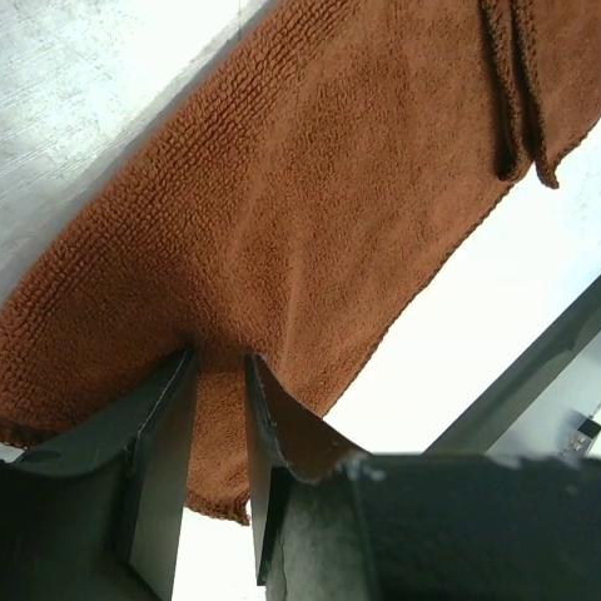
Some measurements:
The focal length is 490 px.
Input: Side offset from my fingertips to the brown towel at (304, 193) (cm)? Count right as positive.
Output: +2.5
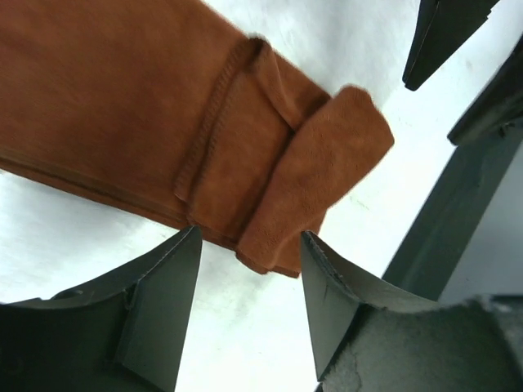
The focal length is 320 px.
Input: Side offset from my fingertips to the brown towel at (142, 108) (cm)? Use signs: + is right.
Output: -7.1
